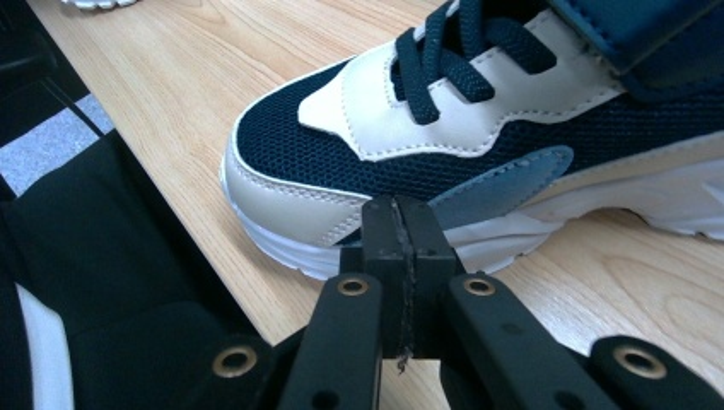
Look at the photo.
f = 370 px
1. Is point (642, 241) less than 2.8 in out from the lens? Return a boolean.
False
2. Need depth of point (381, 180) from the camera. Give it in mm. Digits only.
103
